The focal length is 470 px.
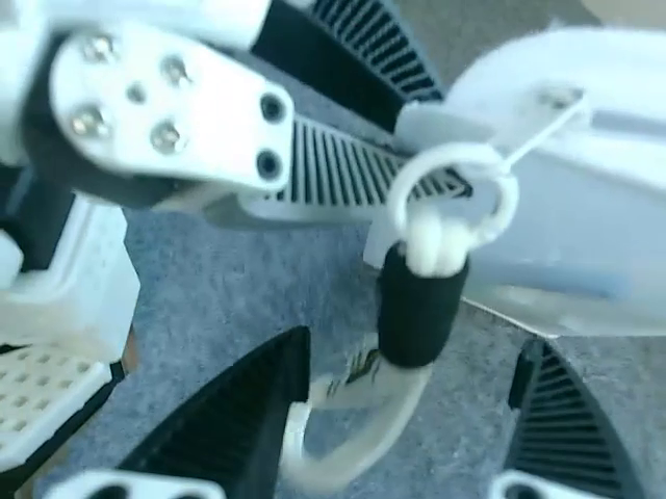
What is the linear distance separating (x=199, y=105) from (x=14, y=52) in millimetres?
25

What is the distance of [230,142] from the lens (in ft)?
0.255

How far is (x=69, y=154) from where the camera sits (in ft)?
0.225

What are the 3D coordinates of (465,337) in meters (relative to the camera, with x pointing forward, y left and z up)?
(0.267, -0.068, -0.050)

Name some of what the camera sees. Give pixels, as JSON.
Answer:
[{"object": "pale strap", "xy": [359, 442]}]

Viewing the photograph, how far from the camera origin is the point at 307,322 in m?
0.253

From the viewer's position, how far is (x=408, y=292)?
106mm

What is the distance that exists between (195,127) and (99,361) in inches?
6.85

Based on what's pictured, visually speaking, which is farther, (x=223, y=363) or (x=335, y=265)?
(x=335, y=265)

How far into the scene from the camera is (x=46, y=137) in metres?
0.066

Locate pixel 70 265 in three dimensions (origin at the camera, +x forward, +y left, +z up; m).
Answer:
(0.145, 0.084, -0.005)

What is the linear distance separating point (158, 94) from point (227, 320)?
0.619 ft

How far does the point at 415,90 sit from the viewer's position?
110 mm

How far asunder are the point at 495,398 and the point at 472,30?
32.5 cm

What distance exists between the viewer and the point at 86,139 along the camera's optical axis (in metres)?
0.065

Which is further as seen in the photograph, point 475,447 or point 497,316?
point 497,316

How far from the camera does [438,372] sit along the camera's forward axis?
0.829ft

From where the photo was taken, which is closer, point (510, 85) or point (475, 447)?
point (510, 85)
